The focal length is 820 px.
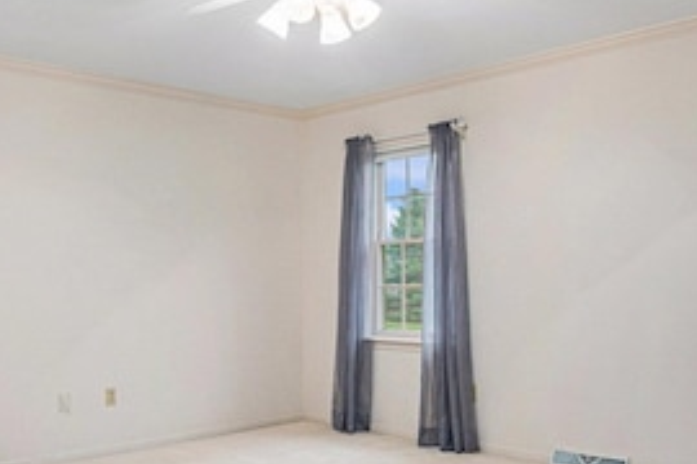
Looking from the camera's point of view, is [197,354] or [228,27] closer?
[228,27]

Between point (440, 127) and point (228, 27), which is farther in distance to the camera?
point (440, 127)

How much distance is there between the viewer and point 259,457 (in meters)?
5.28

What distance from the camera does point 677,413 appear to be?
4.55 metres

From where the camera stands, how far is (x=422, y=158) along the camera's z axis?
614cm

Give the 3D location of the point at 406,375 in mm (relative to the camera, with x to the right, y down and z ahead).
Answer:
(426, 1063, 5989)

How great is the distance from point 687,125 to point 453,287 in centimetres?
178

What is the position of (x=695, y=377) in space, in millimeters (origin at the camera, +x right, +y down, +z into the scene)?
(1904, 808, 4489)

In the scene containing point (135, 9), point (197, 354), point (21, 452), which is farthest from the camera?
point (197, 354)

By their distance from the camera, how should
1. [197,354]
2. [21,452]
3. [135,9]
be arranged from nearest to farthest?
[135,9] → [21,452] → [197,354]

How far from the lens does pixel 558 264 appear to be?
5.12 metres

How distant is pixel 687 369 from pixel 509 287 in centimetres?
123

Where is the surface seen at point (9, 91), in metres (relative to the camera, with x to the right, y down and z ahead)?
(-2.12, -0.87, 5.18)

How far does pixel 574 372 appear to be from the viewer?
5004 mm

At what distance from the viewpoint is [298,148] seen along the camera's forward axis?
688 centimetres

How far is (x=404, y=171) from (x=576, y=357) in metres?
2.01

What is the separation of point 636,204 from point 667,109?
1.82 feet

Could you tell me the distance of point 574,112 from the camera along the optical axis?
201 inches

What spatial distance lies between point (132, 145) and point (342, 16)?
2.61 m

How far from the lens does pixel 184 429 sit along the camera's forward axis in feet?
19.3

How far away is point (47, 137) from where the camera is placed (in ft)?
17.5

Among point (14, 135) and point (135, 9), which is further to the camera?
point (14, 135)

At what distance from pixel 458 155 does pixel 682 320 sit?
6.08 ft
